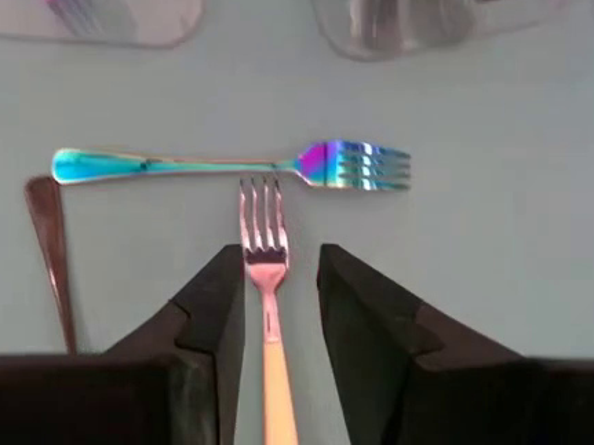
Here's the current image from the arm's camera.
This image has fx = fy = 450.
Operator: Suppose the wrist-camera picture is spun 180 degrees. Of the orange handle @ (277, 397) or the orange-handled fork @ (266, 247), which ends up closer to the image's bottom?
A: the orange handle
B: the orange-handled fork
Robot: B
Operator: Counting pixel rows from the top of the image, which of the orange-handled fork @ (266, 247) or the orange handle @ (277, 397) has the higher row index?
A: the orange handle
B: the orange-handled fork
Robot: A
